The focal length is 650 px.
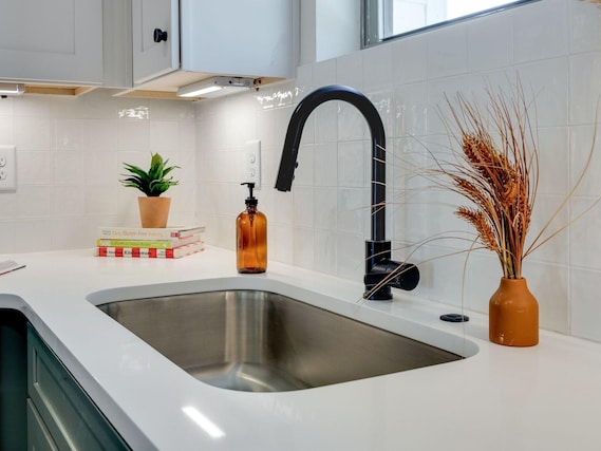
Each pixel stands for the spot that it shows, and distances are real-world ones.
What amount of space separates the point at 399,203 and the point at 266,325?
1.44 ft

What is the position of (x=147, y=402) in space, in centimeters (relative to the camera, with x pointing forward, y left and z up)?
(72, 17, -20)

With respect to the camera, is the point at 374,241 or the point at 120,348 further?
the point at 374,241

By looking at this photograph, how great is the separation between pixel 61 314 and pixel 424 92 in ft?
2.63

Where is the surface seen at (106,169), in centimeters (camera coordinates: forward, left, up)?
(213, 64, 18)

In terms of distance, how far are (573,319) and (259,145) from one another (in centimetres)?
107

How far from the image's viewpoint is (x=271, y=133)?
1810 millimetres

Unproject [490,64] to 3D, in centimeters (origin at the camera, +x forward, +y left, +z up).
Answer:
(114, -33, 28)

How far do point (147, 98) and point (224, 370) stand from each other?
1.08 meters

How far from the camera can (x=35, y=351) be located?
125 cm

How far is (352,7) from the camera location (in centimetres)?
167

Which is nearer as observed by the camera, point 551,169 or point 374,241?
point 551,169

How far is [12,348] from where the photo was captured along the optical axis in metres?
1.40

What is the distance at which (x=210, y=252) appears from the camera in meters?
2.00

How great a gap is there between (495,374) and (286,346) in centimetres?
68

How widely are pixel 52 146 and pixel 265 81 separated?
0.75 metres

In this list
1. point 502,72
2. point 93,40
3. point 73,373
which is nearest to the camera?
point 73,373

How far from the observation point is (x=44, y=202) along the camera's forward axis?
6.68ft

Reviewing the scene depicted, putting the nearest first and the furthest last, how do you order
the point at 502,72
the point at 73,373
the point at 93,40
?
the point at 73,373, the point at 502,72, the point at 93,40

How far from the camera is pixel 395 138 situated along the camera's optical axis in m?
1.36

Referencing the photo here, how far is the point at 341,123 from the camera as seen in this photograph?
1.53 meters

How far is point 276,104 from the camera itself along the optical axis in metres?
1.79

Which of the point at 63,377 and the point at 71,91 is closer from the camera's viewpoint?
the point at 63,377
